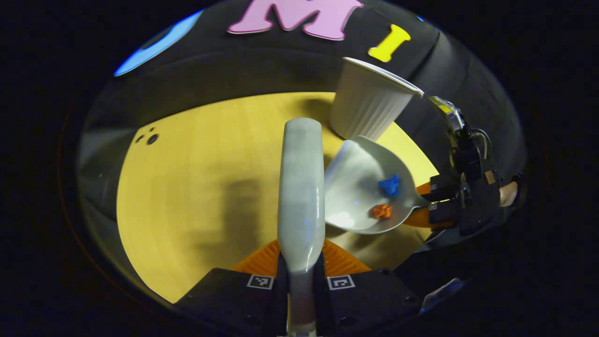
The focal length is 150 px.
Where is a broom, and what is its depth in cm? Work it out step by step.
Position in the image: (301, 186)
Endpoints: (277, 227), (325, 227)
Apparent span = 325 - 277 = 48 px
True span: about 3.6 cm
Distance = focal length * true span / apparent span = 150 * 3.6 / 48 = 11.2 cm
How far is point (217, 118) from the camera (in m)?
0.32
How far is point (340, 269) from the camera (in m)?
0.08
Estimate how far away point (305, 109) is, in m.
0.39
